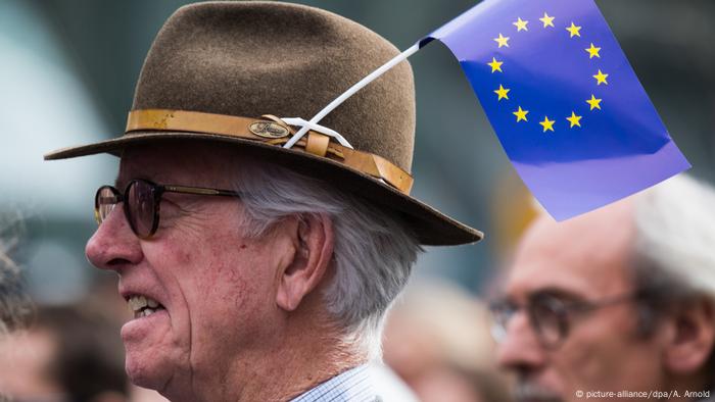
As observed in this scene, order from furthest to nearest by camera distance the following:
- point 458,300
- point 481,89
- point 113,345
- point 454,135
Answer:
point 454,135
point 458,300
point 113,345
point 481,89

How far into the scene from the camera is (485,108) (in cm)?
664

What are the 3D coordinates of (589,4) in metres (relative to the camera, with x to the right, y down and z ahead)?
(0.61, -0.52, 6.73)

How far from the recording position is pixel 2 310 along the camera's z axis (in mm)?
8617

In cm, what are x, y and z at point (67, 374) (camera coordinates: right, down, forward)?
(-138, 83, 1216)

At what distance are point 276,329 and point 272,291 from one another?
4.1 inches

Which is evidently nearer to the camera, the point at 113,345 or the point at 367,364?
the point at 367,364

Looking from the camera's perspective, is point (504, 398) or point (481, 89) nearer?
point (481, 89)

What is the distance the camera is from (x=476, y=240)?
7668 millimetres

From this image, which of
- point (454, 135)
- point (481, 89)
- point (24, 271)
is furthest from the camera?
point (454, 135)

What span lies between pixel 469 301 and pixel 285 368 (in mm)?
13478

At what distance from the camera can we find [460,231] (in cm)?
748

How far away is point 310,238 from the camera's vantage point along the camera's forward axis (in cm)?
704

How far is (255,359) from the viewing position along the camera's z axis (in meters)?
6.89

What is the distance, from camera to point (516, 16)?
22.2ft

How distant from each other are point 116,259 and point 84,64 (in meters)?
31.2

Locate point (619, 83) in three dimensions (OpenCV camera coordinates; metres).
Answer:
(0.68, -0.31, 6.61)

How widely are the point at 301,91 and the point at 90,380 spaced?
5369mm

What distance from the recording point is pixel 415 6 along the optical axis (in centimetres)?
5225

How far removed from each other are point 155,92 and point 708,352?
110 inches

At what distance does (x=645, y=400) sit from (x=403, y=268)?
6.36ft

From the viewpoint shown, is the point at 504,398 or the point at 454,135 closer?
the point at 504,398

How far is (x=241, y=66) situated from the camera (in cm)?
698
